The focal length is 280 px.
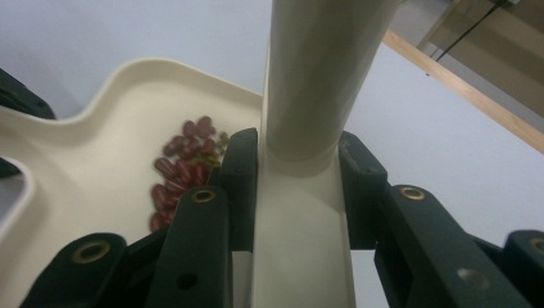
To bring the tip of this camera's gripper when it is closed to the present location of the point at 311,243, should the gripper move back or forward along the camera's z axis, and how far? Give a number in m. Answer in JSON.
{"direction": "back", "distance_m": 0.037}

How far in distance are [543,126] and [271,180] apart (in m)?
1.760

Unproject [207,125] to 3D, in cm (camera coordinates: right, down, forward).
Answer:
(-4.3, -1.9, 18.7)

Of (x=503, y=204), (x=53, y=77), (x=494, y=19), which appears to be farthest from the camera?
(x=494, y=19)

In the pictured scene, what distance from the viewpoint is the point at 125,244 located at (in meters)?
0.060

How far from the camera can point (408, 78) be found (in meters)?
0.316

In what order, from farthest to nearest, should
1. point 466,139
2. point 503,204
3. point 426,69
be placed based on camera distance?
1. point 426,69
2. point 466,139
3. point 503,204

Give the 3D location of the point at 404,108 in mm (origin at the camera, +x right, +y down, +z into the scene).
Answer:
(133, -45, 278)

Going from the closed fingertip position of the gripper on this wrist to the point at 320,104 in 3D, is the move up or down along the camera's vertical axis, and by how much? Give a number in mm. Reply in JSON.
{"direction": "up", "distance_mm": 19}

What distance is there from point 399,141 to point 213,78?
16.7 cm

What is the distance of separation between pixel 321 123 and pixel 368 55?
21 mm

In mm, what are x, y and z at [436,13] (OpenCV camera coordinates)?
(751, -638, 1258)

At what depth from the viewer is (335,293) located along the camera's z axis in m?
0.068

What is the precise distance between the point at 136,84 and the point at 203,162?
7.3 cm

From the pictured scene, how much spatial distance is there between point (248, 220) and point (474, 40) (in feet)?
4.753

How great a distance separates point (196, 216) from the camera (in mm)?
66

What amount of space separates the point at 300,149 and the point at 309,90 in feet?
0.073

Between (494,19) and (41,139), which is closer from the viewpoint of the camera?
(41,139)

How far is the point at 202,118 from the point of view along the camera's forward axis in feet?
0.624

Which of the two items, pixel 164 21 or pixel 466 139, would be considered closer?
pixel 164 21

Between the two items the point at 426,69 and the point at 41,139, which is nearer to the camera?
the point at 41,139

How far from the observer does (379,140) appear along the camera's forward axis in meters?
0.238

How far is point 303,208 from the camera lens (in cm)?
8.1

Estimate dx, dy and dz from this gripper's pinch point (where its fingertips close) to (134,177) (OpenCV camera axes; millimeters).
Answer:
(-86, 7, 44)

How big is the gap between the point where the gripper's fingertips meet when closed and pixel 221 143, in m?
0.085

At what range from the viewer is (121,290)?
5.6 cm

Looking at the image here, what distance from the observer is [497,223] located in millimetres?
222
